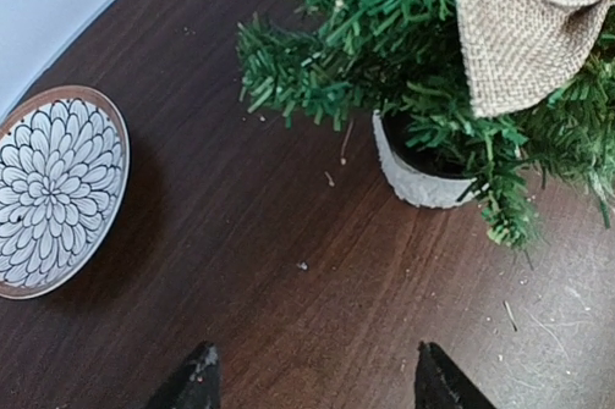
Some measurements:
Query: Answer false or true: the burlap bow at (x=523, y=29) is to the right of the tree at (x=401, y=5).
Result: true
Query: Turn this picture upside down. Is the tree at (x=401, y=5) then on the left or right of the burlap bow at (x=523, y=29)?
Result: right
